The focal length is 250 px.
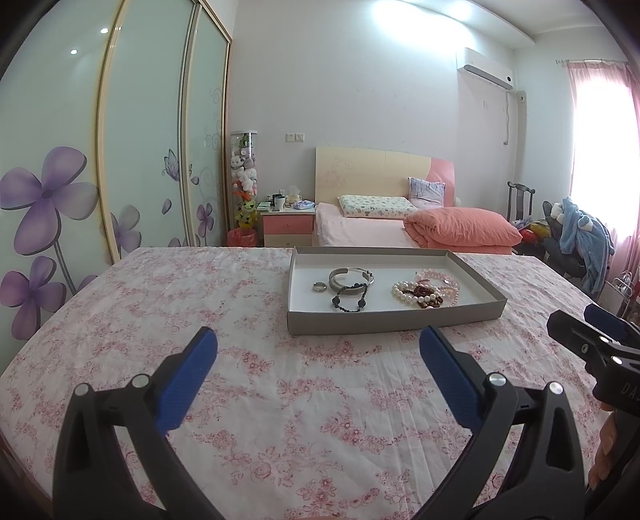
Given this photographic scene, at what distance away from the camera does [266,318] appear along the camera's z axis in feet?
1.038

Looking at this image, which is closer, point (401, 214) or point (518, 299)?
point (518, 299)

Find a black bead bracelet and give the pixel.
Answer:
(349, 299)

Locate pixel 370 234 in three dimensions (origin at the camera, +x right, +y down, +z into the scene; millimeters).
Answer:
(341, -176, 1610)

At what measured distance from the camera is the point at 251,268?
44.8 centimetres

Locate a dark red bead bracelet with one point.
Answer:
(430, 300)

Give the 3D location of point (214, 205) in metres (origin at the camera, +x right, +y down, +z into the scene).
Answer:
(-0.927, -0.490, 2.008)

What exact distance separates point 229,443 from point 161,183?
1.430 meters

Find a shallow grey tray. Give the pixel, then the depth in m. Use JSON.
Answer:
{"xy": [384, 320], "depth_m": 0.282}

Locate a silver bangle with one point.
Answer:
(349, 276)

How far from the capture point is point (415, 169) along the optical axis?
7.356 feet

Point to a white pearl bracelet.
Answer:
(408, 298)

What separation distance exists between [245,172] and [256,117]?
584 millimetres

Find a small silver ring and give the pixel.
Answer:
(319, 286)

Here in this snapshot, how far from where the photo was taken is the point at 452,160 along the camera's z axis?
227.9 cm

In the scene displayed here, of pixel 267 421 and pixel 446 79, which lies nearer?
pixel 267 421

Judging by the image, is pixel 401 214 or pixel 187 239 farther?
pixel 401 214

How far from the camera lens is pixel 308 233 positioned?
2.147 metres

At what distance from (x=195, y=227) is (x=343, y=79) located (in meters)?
1.926

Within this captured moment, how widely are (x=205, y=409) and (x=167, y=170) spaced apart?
1.460 metres

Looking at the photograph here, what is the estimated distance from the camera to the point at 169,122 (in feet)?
3.627

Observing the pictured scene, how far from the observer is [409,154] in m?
2.197

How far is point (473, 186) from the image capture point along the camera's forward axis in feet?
7.893
